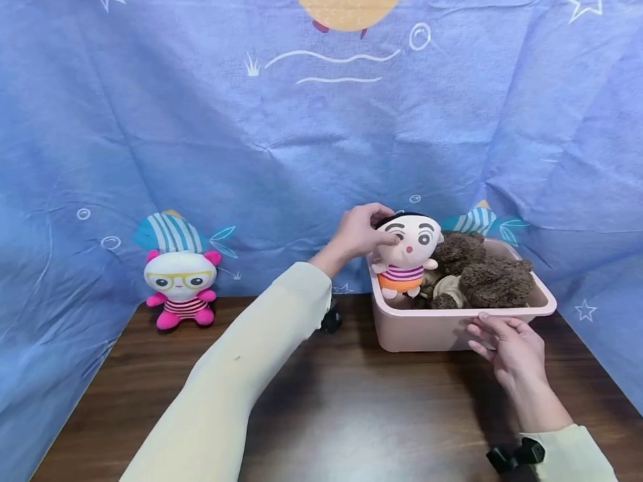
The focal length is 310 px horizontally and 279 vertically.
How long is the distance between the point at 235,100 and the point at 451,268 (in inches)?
19.65

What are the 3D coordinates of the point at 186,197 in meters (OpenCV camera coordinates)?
(-0.240, -0.087, 0.570)

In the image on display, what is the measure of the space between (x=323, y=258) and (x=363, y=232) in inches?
3.20

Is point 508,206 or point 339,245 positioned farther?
point 508,206

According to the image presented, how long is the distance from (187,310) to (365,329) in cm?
39.1

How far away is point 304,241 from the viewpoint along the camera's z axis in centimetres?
64.6

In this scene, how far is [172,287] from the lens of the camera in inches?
25.04

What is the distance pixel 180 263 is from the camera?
2.050ft

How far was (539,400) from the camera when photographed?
39.0 cm

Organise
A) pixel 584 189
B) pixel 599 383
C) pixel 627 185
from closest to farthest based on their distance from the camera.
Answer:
pixel 627 185 < pixel 584 189 < pixel 599 383

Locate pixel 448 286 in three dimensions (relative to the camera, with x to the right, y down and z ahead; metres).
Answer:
(0.245, 0.098, 0.587)

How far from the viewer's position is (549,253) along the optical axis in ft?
1.885

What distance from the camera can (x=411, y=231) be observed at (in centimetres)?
51.5

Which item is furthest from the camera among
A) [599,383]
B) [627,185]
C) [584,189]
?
[599,383]

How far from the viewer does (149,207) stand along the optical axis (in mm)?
604

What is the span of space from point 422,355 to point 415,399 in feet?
0.320

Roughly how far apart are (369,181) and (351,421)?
0.470m

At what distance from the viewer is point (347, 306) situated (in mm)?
763

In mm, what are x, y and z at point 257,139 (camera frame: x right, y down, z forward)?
(-98, -172, 484)

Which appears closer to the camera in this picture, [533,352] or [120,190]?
[533,352]

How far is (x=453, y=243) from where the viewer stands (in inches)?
23.68

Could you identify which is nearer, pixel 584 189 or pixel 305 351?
pixel 584 189

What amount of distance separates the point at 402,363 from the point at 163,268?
0.514 m
